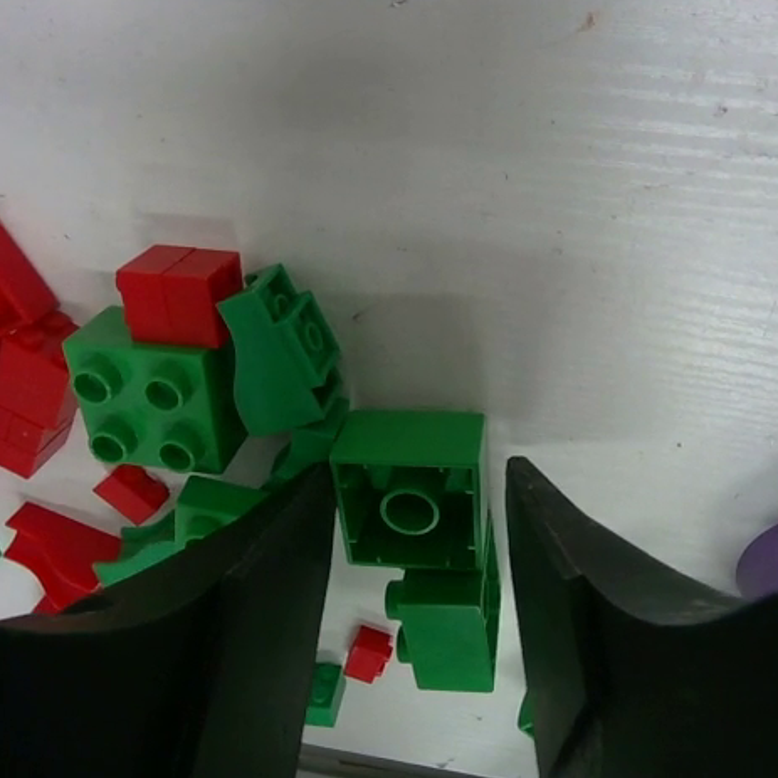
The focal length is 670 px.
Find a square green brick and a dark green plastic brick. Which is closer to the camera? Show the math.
Square green brick: pixel (330, 683), depth ≈ 20.8 cm
Dark green plastic brick: pixel (289, 382), depth ≈ 13.8 cm
Compare the depths: 13.8 < 20.8
Answer: dark green plastic brick
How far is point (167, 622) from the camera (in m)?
0.062
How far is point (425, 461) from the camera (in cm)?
13.5
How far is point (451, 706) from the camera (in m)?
0.218
